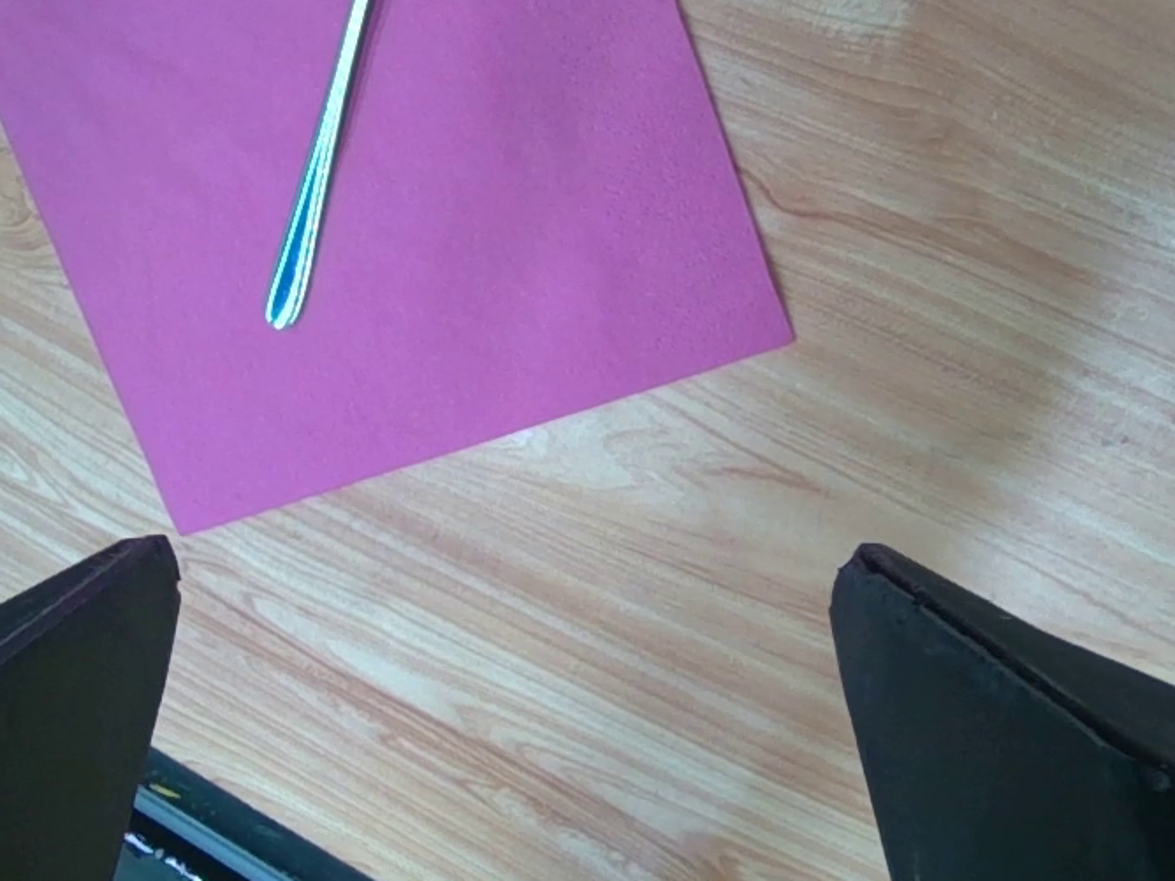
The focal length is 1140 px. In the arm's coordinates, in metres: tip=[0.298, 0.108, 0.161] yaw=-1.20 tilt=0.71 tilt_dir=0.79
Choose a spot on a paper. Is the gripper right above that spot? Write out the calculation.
Paper: at (544, 266)
Going straight down, the gripper lands at: (702, 362)
Offset right in the image ≈ -0.042 m
Offset up in the image ≈ 0.023 m
Image right, in the arm's axes = (cos(yaw), sin(yaw)) = (cos(-1.20), sin(-1.20)) = (0.362, -0.932)
Image up, in the arm's axes = (-sin(yaw), cos(yaw)) = (0.932, 0.362)
Move = offset right × image right + offset up × image up = -0.042 × (0.362, -0.932) + 0.023 × (0.932, 0.362) = (0.006, 0.047) m
New position = tip + move = (0.298, 0.108) + (0.006, 0.047) = (0.304, 0.155) m
Length of the move = √(0.006² + 0.047²) = 0.047 m
Lined up (within 0.02 m)? 0.047 ≥ 0.02, so no
